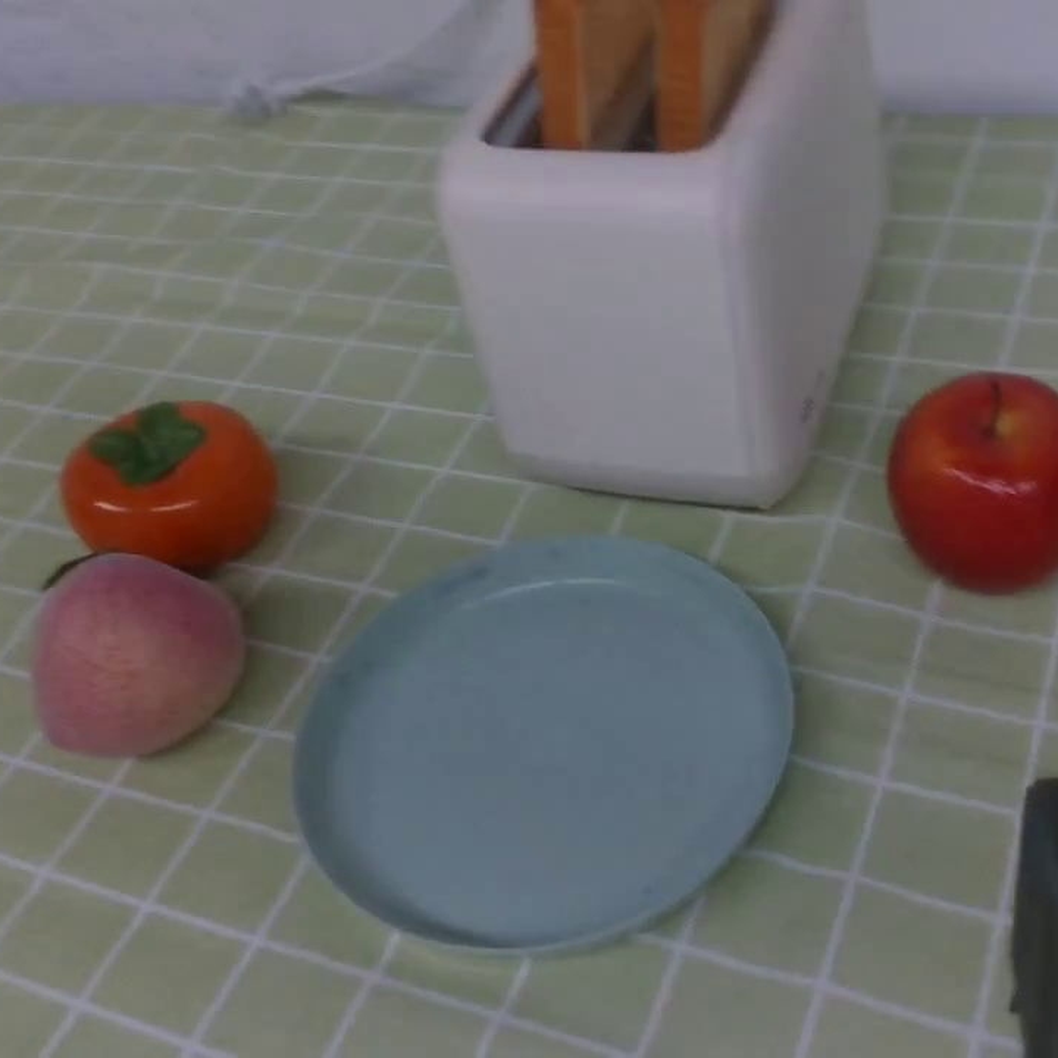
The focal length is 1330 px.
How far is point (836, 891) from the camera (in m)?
0.443
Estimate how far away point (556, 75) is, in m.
0.474
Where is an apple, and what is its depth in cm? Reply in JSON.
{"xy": [994, 460], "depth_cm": 47.6}
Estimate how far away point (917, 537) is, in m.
0.501
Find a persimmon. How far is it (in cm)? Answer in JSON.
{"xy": [171, 475], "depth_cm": 57.1}
